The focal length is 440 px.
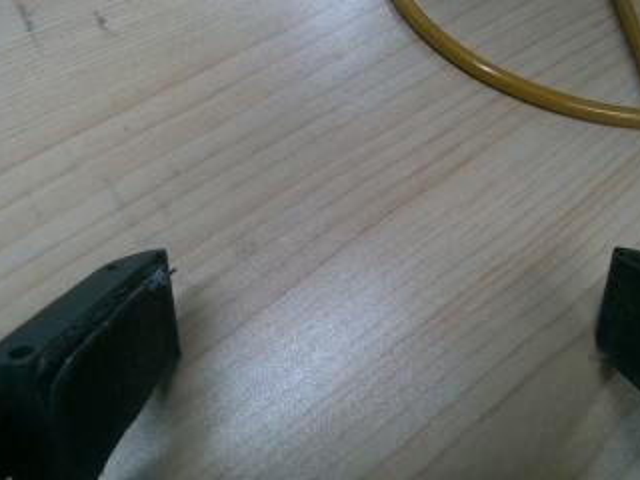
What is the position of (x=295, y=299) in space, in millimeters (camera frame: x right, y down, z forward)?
(-6, 15, 111)

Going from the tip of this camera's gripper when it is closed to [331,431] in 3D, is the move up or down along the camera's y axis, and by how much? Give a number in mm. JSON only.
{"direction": "down", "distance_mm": 36}

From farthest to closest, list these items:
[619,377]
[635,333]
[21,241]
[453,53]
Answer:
1. [453,53]
2. [21,241]
3. [619,377]
4. [635,333]

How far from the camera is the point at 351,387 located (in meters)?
0.102

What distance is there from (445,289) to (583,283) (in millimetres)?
36

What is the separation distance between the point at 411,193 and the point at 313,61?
5.8 cm

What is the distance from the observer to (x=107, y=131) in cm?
13.4

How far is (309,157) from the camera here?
0.128 meters

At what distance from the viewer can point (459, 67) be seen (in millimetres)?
140

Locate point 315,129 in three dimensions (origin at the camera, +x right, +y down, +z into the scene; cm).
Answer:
(-0.1, -3.4, 13.3)

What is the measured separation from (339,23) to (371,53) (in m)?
0.018

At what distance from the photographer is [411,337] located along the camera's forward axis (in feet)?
0.348

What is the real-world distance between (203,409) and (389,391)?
0.142ft

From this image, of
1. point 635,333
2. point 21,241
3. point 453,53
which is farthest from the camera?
point 453,53

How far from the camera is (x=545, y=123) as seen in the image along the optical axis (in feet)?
0.431

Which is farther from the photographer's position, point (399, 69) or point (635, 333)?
point (399, 69)

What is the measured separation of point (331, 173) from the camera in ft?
0.414

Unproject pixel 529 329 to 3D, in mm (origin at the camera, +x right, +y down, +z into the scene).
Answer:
(52, 22, 105)

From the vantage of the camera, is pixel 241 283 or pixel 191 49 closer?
pixel 241 283

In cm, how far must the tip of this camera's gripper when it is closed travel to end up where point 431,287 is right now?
1.5

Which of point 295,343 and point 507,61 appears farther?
point 507,61

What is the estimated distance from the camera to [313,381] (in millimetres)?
103

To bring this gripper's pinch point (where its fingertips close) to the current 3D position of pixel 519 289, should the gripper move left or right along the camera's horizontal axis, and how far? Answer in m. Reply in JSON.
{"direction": "right", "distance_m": 0.037}

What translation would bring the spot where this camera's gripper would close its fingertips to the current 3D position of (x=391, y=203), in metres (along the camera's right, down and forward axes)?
(0.005, -0.018, 0.009)

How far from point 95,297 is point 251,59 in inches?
4.14

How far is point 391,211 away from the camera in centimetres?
12.1
